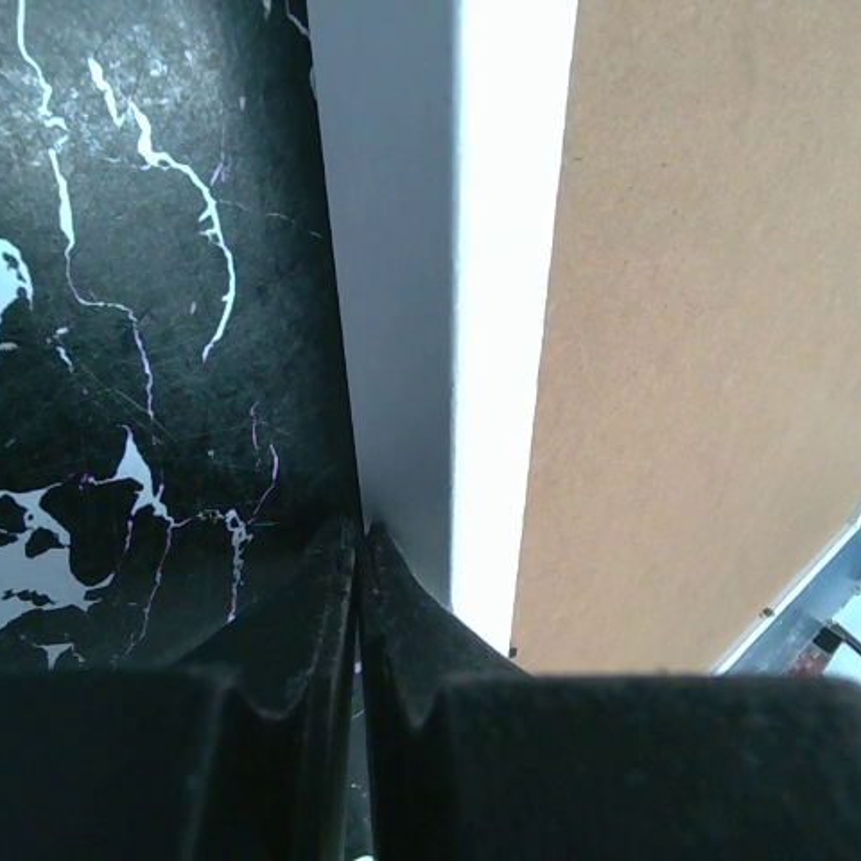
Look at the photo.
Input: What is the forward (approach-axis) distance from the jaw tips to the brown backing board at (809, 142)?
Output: 7 centimeters.
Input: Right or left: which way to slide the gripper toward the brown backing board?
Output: Right.
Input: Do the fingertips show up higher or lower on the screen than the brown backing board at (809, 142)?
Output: Lower.
